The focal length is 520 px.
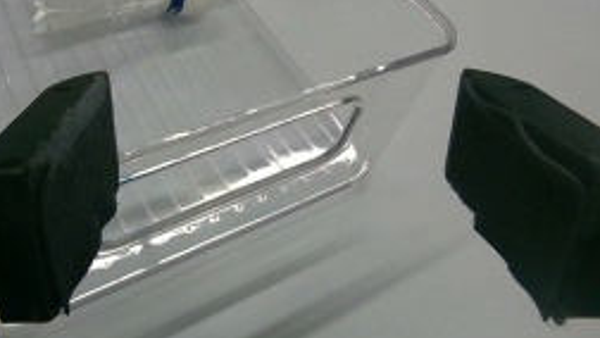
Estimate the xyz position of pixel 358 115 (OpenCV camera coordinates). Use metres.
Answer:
(0.017, -0.016, 0.159)

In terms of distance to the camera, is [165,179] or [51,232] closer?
[51,232]

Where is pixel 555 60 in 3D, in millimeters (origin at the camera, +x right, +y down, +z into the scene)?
(140, -60, 295)

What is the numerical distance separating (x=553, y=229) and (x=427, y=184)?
0.472 feet

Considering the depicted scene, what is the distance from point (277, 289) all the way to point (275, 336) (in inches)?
0.65

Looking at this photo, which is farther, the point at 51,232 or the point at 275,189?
the point at 275,189

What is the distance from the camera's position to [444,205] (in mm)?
222

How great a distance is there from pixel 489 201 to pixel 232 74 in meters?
0.161

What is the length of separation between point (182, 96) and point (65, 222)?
5.94 inches

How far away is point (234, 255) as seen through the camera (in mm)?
189

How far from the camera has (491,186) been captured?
96 mm

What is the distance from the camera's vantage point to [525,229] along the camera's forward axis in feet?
0.292

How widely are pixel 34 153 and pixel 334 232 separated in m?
0.145

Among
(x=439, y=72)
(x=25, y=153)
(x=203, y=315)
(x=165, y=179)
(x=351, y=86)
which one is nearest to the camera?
(x=25, y=153)

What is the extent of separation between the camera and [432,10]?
16.4 centimetres

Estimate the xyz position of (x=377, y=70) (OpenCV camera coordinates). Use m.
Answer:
(0.021, -0.028, 0.144)

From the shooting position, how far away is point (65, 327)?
0.162 m

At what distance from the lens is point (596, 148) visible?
0.079 metres

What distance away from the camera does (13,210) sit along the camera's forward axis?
0.068m

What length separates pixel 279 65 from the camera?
24.6cm

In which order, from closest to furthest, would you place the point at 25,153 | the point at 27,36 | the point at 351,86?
1. the point at 25,153
2. the point at 351,86
3. the point at 27,36

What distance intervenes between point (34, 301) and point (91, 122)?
3.1 centimetres

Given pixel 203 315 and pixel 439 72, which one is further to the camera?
pixel 439 72
